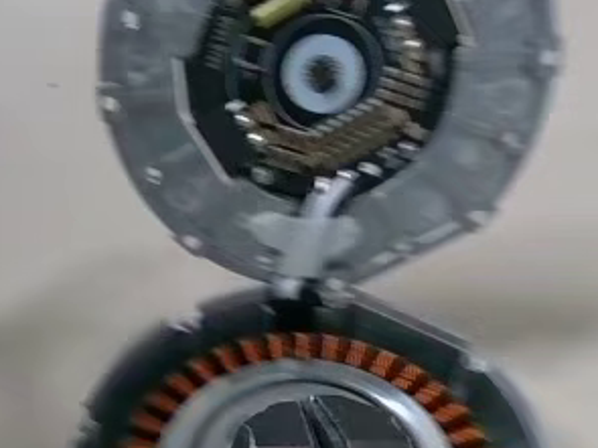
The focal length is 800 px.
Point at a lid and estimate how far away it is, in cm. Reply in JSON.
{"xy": [331, 37], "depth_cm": 16.1}
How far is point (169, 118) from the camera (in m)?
0.167
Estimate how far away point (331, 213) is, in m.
0.174
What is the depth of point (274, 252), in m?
0.178
